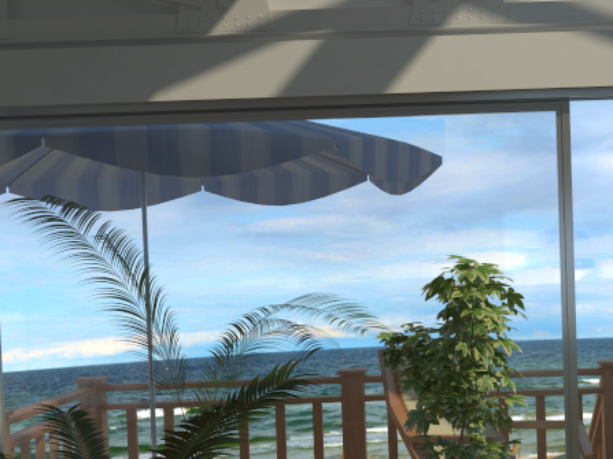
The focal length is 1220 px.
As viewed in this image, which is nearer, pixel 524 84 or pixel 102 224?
pixel 524 84

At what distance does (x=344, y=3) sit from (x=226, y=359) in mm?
1389

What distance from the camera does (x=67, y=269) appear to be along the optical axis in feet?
15.3

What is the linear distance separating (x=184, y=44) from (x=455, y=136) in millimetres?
1035

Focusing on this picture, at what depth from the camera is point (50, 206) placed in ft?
15.3

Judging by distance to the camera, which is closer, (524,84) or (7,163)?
(524,84)

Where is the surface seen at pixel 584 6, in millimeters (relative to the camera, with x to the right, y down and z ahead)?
(1010, -812, 4387)

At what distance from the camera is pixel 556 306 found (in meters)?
4.45

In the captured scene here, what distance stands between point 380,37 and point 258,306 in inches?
42.7

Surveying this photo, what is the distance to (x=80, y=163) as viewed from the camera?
4.66 meters

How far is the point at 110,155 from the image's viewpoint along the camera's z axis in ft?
15.3

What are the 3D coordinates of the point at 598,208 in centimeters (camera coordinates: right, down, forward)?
(265, -19, 1086)

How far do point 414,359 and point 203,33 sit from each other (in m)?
1.47

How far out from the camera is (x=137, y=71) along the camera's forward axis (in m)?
4.52

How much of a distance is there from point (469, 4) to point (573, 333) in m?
1.26

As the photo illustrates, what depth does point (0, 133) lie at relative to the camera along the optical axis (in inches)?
185

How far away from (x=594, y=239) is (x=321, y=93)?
6.92 metres

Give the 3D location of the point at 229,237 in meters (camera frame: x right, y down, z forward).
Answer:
(-0.28, 0.03, 4.59)

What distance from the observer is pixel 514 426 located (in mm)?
4452

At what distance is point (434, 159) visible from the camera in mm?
4515
